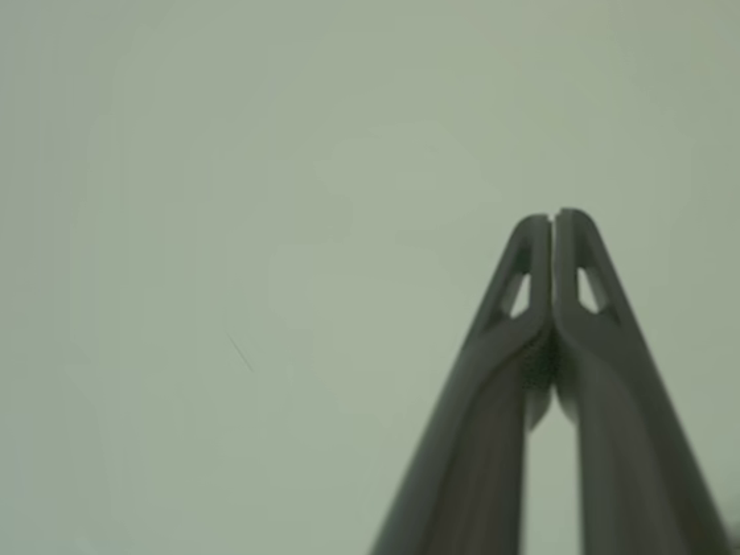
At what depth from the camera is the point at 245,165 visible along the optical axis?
1.600 feet

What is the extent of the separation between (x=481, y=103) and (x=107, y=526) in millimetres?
545

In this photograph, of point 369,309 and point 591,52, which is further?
point 369,309

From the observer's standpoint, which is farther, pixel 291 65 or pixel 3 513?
pixel 3 513

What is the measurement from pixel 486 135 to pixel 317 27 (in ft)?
0.44

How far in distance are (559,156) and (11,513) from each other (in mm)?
595

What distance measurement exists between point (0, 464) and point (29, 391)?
0.09 m

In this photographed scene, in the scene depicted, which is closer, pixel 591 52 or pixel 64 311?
pixel 591 52

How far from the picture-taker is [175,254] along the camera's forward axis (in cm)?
53.2

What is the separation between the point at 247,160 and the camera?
1.593 feet

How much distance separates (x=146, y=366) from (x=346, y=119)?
0.28 metres

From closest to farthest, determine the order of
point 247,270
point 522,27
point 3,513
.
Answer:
1. point 522,27
2. point 247,270
3. point 3,513

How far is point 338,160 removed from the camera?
1.577ft

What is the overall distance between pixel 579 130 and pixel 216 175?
0.858 feet

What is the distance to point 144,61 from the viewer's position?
18.02 inches

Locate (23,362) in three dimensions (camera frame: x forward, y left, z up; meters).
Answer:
(0.611, 0.275, -0.066)

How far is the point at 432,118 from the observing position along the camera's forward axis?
0.46 metres

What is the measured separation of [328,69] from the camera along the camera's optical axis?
448 millimetres

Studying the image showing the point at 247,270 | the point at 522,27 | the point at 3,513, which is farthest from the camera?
the point at 3,513

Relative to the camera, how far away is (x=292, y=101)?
1.512 feet

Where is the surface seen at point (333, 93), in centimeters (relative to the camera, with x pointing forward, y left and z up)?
(45.5, 2.4, 12.7)

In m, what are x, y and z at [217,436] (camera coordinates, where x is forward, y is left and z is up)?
(0.649, 0.131, -0.140)

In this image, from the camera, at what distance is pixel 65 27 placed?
0.45m
